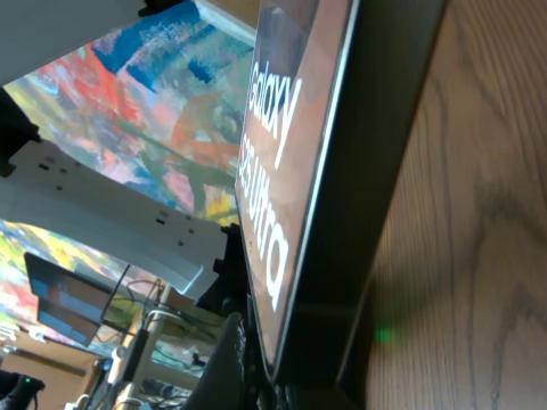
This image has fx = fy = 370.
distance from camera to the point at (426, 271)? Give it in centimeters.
About 35.1cm.
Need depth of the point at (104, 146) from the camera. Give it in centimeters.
About 115.7cm.
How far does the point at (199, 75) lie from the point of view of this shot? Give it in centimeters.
About 91.0cm.
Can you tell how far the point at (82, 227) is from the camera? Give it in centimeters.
About 30.3cm.
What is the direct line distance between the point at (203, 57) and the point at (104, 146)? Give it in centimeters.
About 50.2cm.
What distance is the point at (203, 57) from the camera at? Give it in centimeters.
About 87.0cm.
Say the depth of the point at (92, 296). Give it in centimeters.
About 167.5cm.
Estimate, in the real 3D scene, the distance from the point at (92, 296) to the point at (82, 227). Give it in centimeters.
About 158.6cm.
